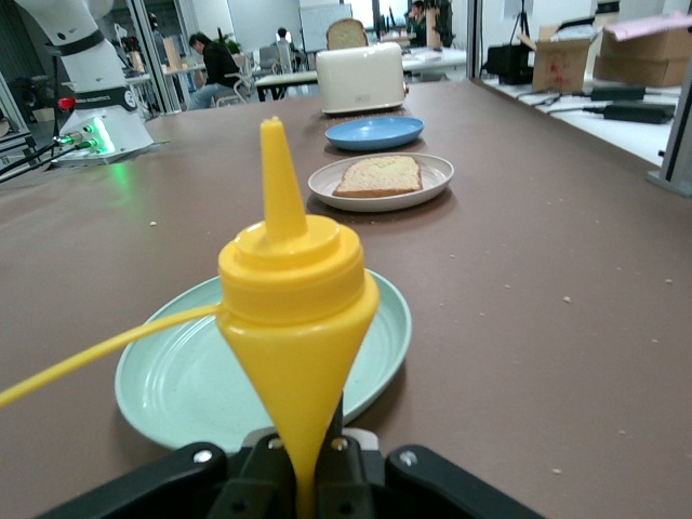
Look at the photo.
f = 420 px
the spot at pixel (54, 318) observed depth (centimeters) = 38.5
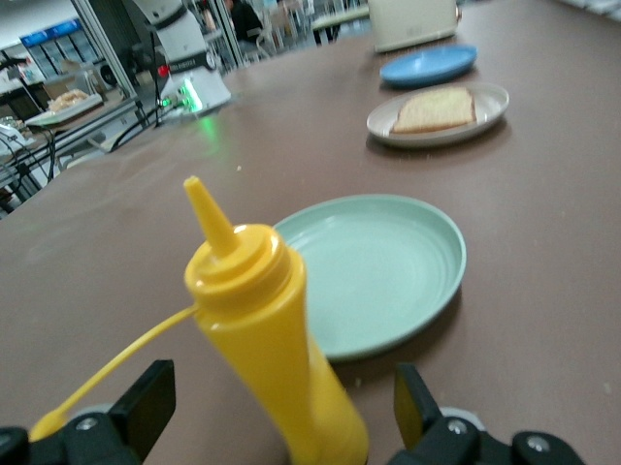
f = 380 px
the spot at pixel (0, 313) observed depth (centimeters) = 44.2
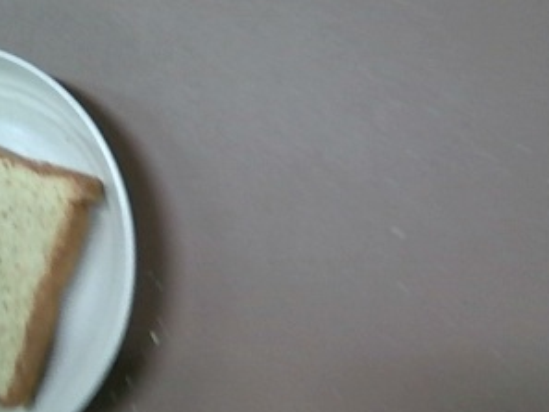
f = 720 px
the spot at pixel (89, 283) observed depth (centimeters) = 34.3
